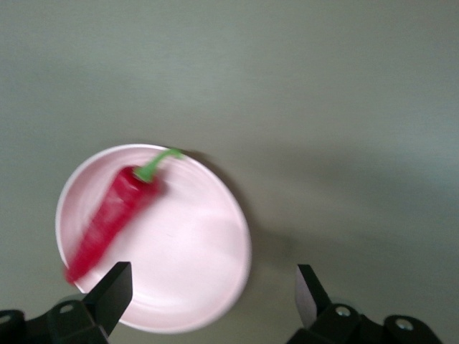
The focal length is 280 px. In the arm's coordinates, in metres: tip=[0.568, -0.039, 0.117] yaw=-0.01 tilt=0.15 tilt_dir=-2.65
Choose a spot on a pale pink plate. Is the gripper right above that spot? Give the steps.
Pale pink plate: pixel (185, 246)
Spot straight below the gripper: (235, 224)
Gap right in the picture ≈ -0.055 m
Gap up in the picture ≈ -0.033 m
Picture right, in the arm's axes = (cos(yaw), sin(yaw)) = (cos(-0.01), sin(-0.01)) = (1.000, -0.010)
Picture up, in the arm's axes = (-sin(yaw), cos(yaw)) = (0.010, 1.000)
Move = gap right × picture right + gap up × picture up = -0.055 × (1.000, -0.010) + (-0.033) × (0.010, 1.000) = (-0.055, -0.032) m
New position = tip + move = (0.568, -0.039) + (-0.055, -0.032) = (0.513, -0.071) m
Length of the move = √((-0.055)² + (-0.032)²) = 0.064 m
Lined up (within 0.02 m)? 0.064 ≥ 0.02, so no
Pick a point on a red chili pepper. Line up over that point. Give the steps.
Red chili pepper: pixel (134, 186)
Spot straight below the gripper: (235, 224)
Gap right in the picture ≈ -0.090 m
Gap up in the picture ≈ 0.038 m
Picture right, in the arm's axes = (cos(yaw), sin(yaw)) = (cos(-0.01), sin(-0.01)) = (1.000, -0.010)
Picture up, in the arm's axes = (-sin(yaw), cos(yaw)) = (0.010, 1.000)
Move = gap right × picture right + gap up × picture up = -0.090 × (1.000, -0.010) + 0.038 × (0.010, 1.000) = (-0.090, 0.039) m
New position = tip + move = (0.568, -0.039) + (-0.090, 0.039) = (0.478, 0.000) m
Length of the move = √((-0.090)² + 0.039²) = 0.098 m
Lined up already (within 0.02 m)? 0.098 ≥ 0.02, so no
